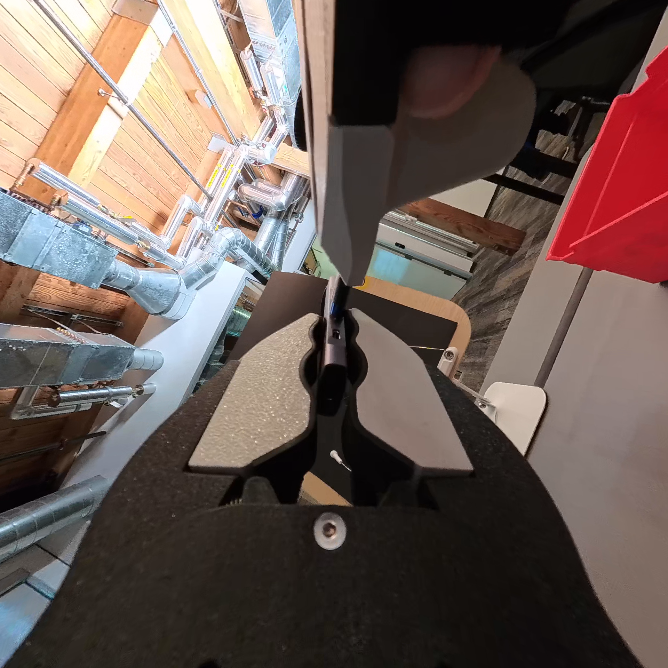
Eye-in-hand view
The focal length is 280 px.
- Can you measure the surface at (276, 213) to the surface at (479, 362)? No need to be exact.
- roughly 2.9 metres
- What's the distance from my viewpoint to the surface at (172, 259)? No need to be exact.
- roughly 2.4 metres
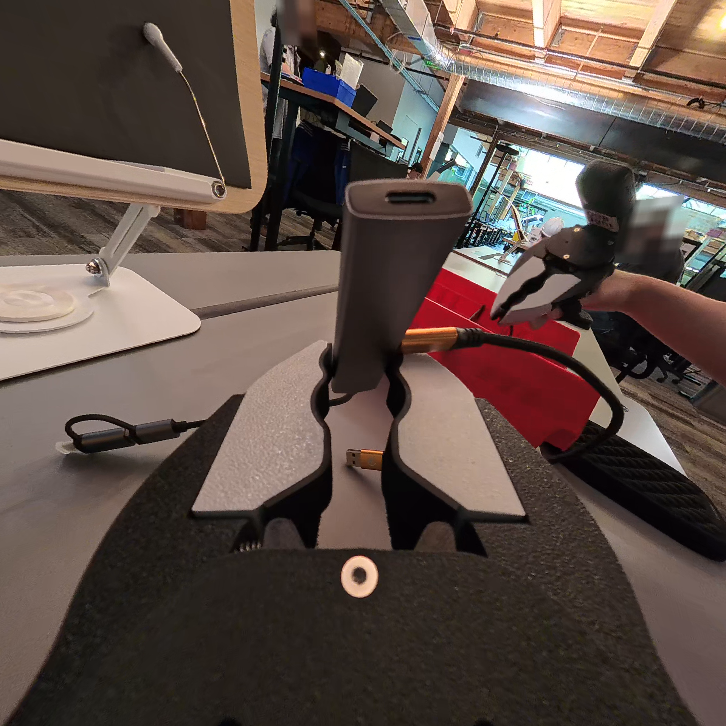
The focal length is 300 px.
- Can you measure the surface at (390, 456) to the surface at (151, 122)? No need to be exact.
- roughly 0.3 metres
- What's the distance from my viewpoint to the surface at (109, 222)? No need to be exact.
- roughly 2.2 metres
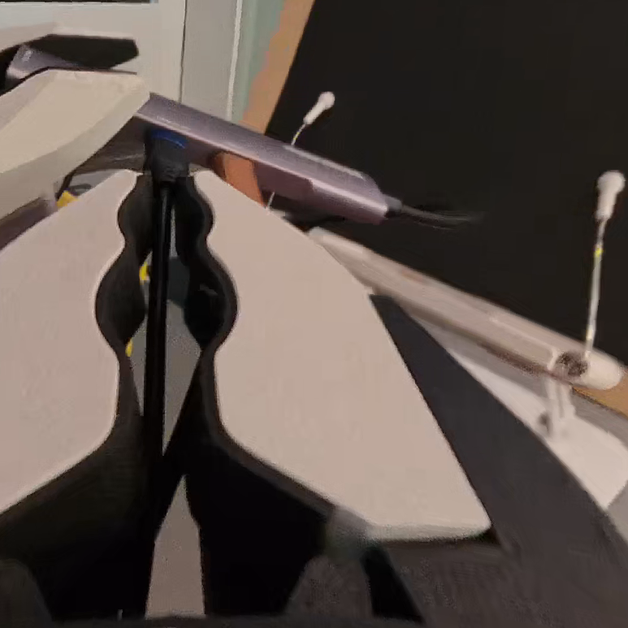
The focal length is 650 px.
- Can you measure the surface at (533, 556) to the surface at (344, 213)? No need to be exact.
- roughly 0.1 metres
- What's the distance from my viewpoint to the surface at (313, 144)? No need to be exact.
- roughly 0.4 metres
